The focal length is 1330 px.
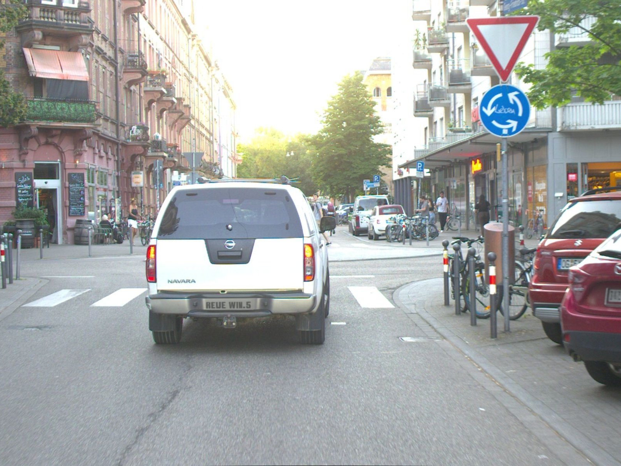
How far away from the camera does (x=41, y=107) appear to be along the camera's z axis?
4505cm

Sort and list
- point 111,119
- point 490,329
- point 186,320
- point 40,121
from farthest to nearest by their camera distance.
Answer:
1. point 111,119
2. point 40,121
3. point 490,329
4. point 186,320

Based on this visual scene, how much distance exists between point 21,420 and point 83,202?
41.4m

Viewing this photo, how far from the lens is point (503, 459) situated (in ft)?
26.0

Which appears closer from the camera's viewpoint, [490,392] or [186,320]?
[490,392]

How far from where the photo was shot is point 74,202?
5015cm

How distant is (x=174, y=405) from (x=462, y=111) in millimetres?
59573

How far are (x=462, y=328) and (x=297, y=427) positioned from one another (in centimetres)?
695

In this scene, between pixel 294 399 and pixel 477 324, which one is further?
pixel 477 324

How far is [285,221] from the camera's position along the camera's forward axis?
14740 millimetres

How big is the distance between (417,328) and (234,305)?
3.63m

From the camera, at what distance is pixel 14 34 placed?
158 feet

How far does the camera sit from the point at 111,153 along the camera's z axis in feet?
182

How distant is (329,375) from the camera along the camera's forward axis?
11919mm

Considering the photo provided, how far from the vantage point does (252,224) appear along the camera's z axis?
13251 millimetres

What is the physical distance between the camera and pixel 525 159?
165 feet

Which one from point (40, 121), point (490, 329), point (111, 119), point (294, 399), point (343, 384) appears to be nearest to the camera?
point (294, 399)

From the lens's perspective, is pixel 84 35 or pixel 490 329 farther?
pixel 84 35

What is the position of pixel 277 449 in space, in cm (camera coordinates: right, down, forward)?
(-20, 133, 824)

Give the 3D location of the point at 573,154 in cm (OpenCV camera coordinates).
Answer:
(854, -253, 4313)

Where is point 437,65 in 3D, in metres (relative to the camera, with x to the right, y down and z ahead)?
(7.25, -9.49, 76.01)

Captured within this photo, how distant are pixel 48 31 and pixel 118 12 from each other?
10.6 meters

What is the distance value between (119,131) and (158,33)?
19376 mm
